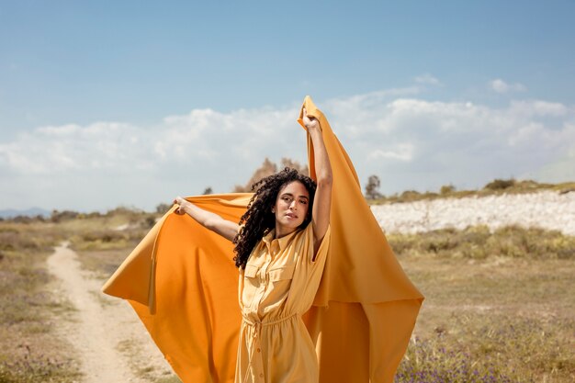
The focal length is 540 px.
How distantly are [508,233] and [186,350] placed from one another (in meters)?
23.1

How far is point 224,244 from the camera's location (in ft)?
15.2

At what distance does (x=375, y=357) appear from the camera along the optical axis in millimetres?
3762

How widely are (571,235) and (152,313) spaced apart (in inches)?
913

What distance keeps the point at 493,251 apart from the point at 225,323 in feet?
60.4

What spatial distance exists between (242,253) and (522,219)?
2680 centimetres

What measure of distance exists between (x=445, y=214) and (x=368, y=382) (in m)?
29.7

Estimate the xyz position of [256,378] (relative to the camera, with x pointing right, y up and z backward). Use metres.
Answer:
(-0.18, -1.12, -3.24)

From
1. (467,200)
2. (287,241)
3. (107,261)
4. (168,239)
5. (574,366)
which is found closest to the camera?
(287,241)

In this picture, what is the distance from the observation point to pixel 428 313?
11219 mm

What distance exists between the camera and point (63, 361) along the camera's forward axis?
8305 millimetres

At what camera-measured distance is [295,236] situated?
11.2 ft

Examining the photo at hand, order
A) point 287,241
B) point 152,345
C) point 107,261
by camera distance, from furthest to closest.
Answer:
point 107,261
point 152,345
point 287,241

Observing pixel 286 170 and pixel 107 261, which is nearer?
pixel 286 170

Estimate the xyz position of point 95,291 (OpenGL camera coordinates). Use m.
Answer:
(-5.65, -2.94, -15.86)

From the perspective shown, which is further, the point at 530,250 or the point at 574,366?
the point at 530,250

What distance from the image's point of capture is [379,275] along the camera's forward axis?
12.6 ft

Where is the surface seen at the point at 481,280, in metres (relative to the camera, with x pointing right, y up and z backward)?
(5.69, -2.61, -15.81)

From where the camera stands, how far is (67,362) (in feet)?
27.0

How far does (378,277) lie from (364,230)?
1.14 feet

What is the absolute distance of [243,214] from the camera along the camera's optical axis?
4121 millimetres

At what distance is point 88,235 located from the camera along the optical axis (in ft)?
137

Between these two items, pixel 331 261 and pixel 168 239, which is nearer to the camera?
pixel 331 261
